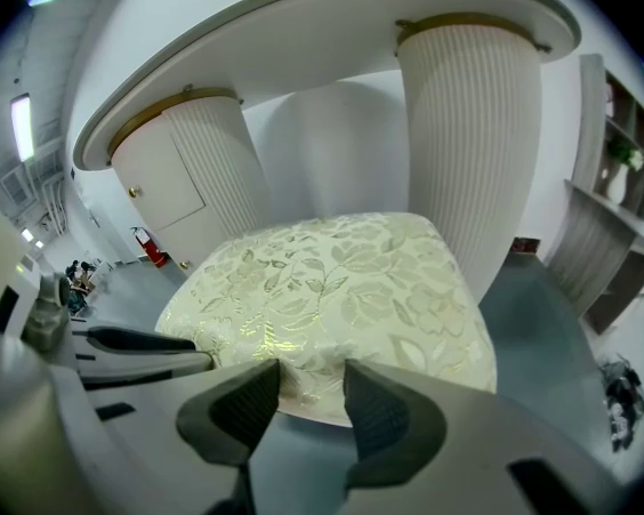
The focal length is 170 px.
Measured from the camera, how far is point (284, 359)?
108mm

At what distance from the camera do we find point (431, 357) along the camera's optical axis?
9.8 cm

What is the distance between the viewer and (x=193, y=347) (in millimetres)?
128

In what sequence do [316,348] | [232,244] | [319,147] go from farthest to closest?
[319,147] → [232,244] → [316,348]

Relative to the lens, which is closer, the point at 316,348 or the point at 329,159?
the point at 316,348

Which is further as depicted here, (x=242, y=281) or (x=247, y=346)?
(x=242, y=281)

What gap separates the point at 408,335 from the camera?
10.8cm

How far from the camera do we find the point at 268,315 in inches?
5.05

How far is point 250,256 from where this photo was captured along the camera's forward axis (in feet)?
0.60

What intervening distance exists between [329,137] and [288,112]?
235mm

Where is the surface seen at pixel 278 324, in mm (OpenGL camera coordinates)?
(-33, -51, -122)

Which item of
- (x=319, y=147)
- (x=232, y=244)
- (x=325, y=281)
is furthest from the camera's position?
(x=319, y=147)

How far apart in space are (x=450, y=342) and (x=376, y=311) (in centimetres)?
6.1

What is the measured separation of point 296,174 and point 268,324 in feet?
2.95

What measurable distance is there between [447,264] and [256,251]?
0.639ft

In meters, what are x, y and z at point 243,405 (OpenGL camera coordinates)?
(-0.037, -0.072, -0.062)

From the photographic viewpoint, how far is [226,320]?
0.13 metres

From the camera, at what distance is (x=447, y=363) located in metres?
0.10

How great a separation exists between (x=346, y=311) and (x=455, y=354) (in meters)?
0.09

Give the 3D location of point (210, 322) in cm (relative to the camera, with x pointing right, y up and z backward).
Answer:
(-10.5, -6.1, -13.8)

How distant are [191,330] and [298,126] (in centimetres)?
92.4

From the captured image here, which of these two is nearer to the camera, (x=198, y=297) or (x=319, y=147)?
(x=198, y=297)

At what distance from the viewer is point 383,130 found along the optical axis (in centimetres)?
70.6
